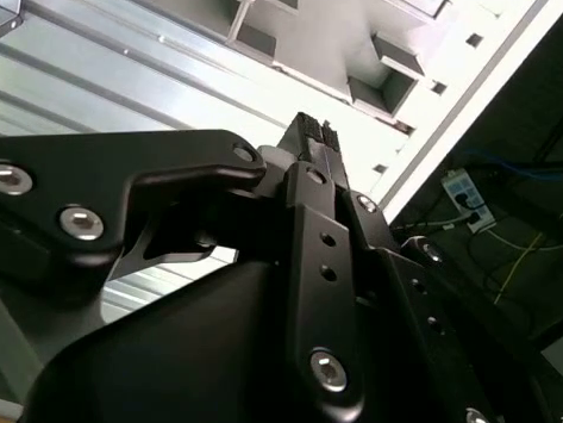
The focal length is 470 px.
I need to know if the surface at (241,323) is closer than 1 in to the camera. No.
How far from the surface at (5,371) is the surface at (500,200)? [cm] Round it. Best guess: 150 cm.
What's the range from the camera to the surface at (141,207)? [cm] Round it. I'd say 10 cm.
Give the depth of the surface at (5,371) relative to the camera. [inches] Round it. It's 3 in away.
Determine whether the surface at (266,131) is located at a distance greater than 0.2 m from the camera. Yes.
